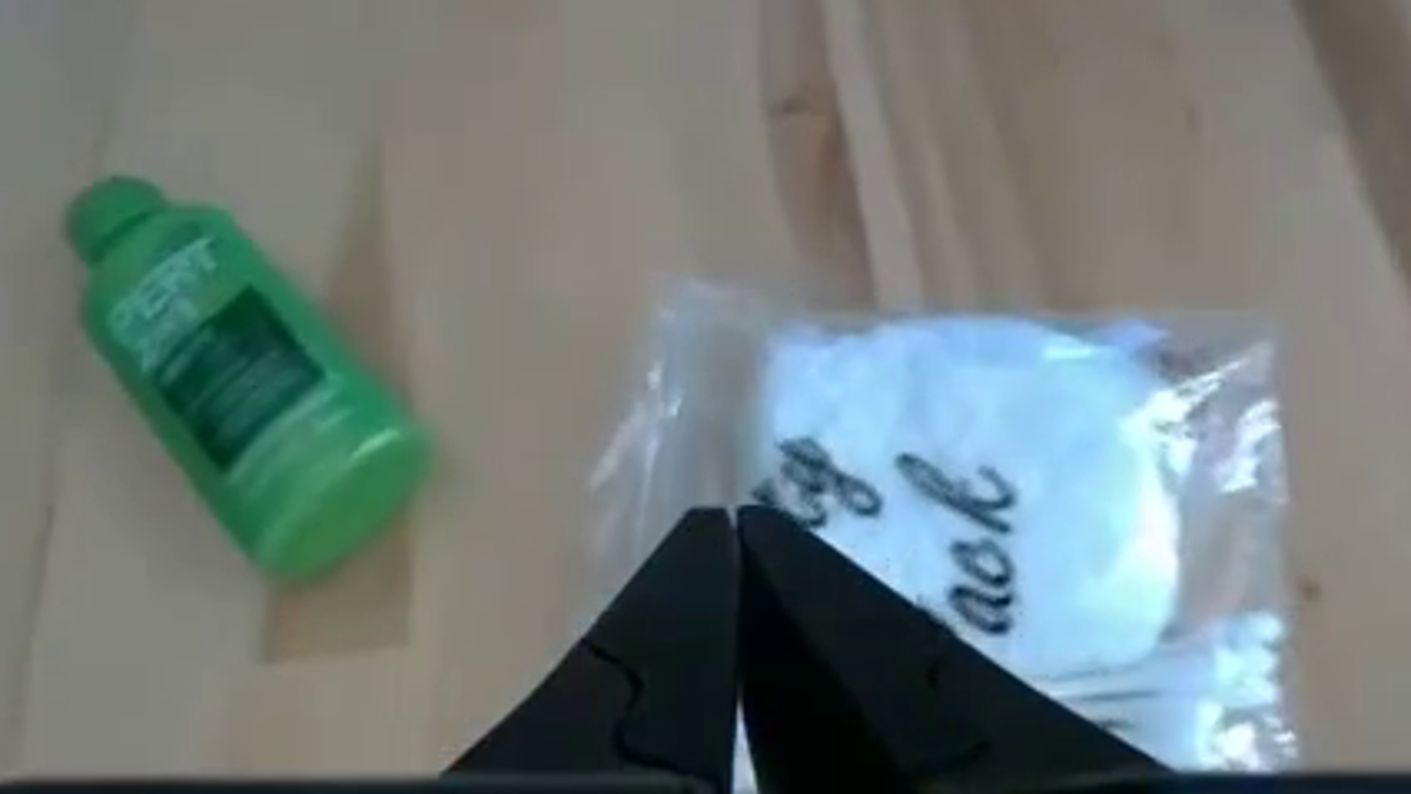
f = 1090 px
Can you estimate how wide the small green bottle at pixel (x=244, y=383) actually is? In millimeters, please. Something like 37 mm.
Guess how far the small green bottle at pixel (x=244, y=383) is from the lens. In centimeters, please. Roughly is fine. 20 cm, roughly.
